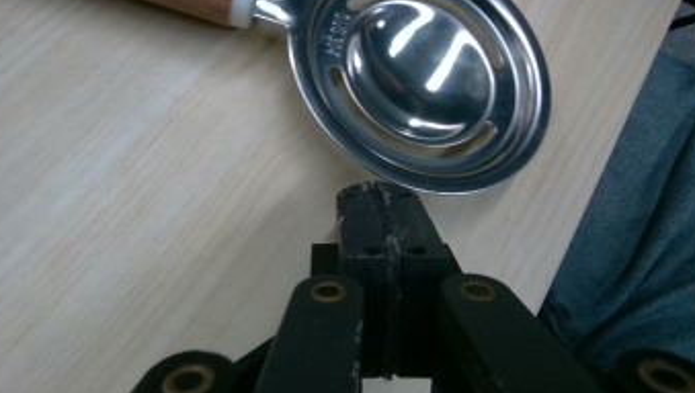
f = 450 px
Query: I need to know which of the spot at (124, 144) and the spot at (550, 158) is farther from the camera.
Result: spot at (550, 158)
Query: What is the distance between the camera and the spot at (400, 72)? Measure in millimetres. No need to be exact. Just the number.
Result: 116
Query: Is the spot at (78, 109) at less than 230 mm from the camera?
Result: Yes.
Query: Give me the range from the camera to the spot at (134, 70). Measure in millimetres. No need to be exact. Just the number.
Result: 109
